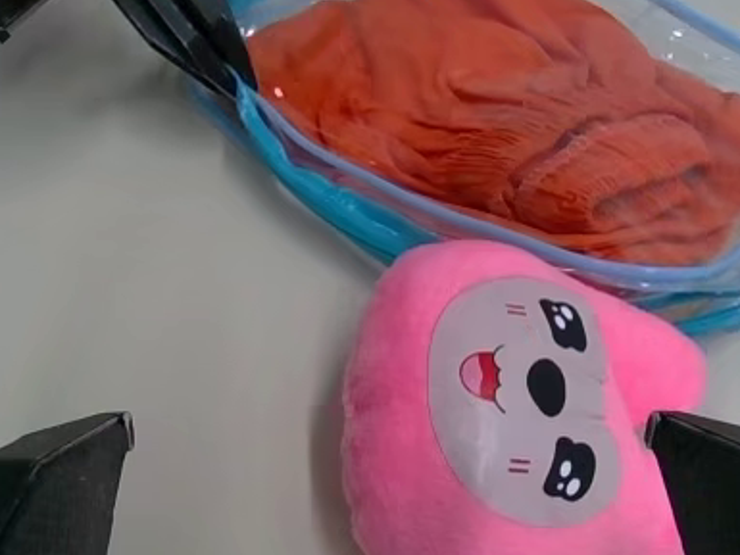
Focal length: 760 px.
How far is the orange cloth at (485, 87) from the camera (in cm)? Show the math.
Physical size ≈ 20.0 cm
Edges: (317, 4), (738, 214)
Size in pixels = √((738 − 317)² + (214 − 4)²) = 470 px
Depth = focal length × physical size ÷ size in pixels = 760 × 20.0 ÷ 470 = 32.3 cm
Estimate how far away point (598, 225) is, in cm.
25.9
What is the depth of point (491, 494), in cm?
16.8
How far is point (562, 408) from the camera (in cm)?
18.2
